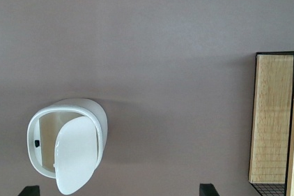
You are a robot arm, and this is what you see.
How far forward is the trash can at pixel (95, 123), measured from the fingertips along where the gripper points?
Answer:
~31.2 cm
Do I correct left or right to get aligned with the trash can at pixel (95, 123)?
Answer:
left
